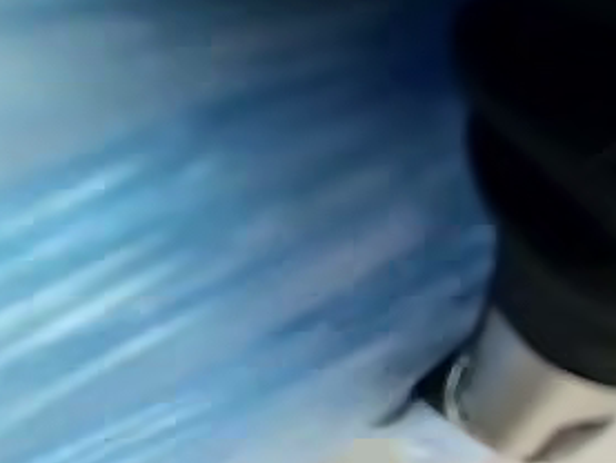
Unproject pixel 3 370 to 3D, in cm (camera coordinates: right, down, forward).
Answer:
(-3.6, 1.7, 8.7)

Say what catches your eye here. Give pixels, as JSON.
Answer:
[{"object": "bag", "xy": [12, 286]}]

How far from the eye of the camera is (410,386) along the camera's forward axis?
112 millimetres

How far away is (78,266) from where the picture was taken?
84mm

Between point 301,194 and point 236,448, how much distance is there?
4.4 cm

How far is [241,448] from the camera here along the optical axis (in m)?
0.11

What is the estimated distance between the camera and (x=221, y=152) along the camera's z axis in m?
0.08

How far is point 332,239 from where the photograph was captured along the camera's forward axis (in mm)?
93

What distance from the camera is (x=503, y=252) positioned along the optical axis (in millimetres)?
76

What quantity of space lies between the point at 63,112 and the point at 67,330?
0.03m

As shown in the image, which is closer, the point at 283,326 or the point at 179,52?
the point at 179,52

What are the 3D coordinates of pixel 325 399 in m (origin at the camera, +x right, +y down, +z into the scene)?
(0.003, 0.027, 0.109)

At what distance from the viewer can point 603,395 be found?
8.1 centimetres

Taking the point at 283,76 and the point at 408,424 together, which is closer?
the point at 283,76

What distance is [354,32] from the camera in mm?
77
